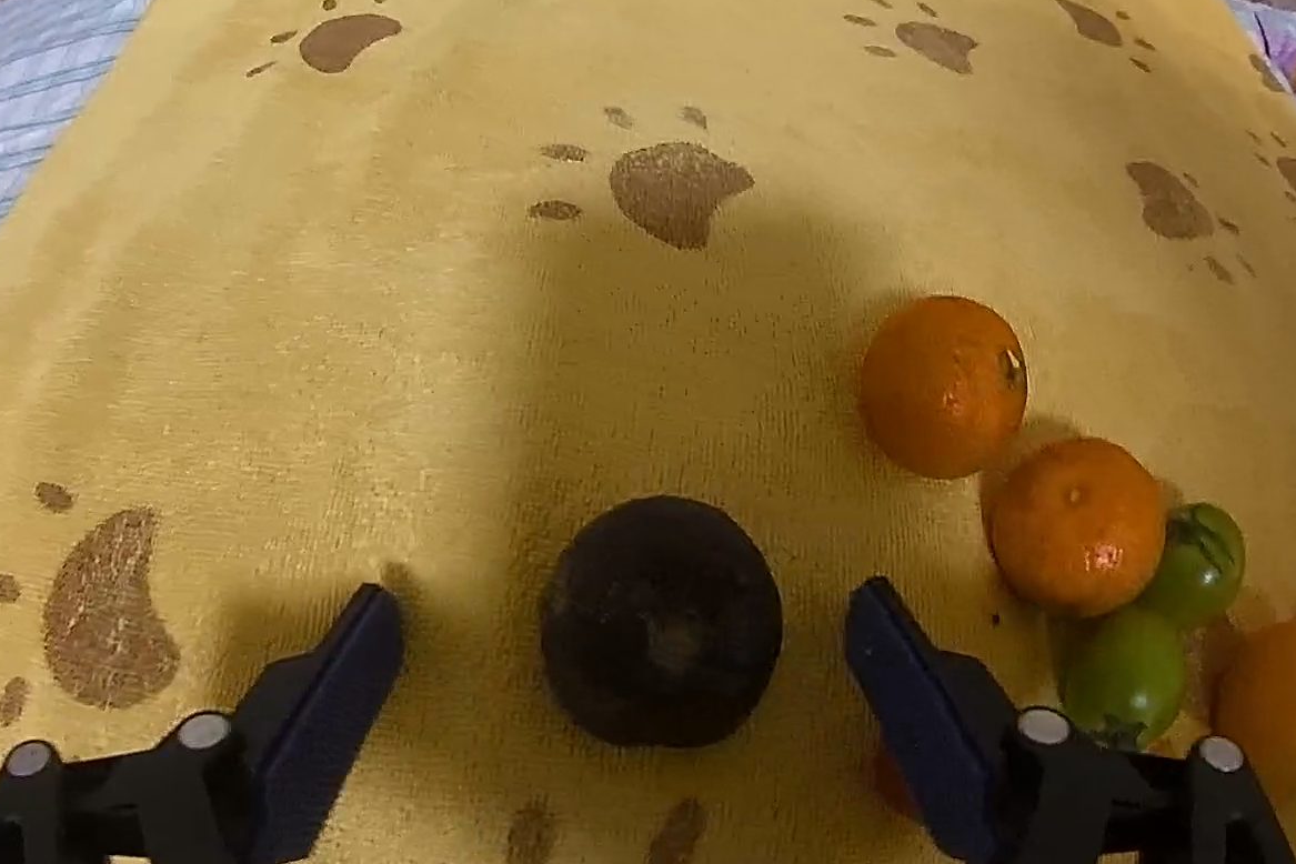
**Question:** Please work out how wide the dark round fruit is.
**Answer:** 1.5 in

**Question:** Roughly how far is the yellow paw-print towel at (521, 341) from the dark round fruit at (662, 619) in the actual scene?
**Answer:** 2.9 in

